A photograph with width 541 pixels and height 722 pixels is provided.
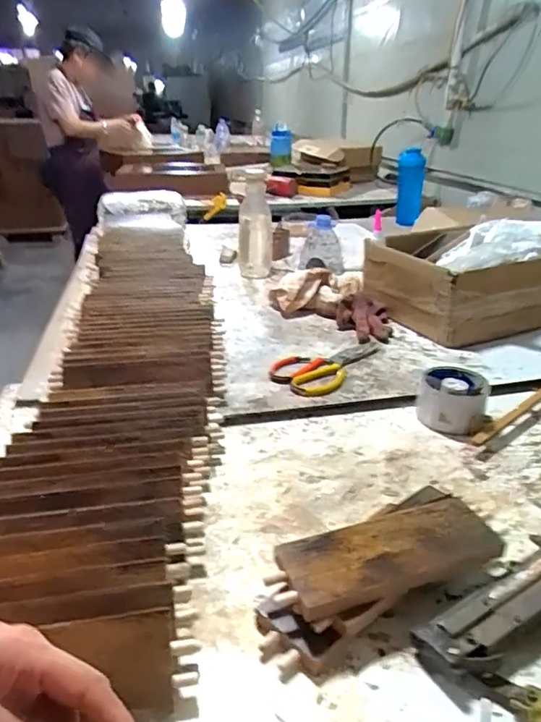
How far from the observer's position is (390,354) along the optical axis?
87.3 cm

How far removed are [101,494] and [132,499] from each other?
0.097 ft

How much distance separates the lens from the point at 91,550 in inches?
16.80

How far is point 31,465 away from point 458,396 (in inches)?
19.16

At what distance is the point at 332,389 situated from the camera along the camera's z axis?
760 mm

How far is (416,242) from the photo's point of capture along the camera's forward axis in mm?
1120

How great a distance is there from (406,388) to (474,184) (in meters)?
1.84

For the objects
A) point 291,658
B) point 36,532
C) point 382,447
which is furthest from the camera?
point 382,447

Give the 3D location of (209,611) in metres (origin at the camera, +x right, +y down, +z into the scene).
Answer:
(-0.049, 0.203, 0.442)

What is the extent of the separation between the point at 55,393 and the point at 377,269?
0.60m

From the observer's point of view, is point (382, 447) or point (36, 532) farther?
point (382, 447)

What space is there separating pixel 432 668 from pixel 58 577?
0.28 metres

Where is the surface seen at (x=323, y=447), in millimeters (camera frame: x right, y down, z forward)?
(65, 105, 665)

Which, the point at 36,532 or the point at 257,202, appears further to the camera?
the point at 257,202

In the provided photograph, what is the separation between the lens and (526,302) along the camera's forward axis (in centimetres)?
91.5

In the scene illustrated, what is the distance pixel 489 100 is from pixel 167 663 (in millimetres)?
1951

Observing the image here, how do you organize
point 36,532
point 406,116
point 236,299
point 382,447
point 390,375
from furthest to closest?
point 406,116 → point 236,299 → point 390,375 → point 382,447 → point 36,532

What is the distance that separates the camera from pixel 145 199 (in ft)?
5.57

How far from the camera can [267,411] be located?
0.71 m

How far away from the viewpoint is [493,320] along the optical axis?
911 millimetres

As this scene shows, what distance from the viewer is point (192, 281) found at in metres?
1.02

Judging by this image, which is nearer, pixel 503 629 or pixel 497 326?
pixel 503 629

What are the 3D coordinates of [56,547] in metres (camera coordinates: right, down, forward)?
(-0.169, 0.147, 0.430)
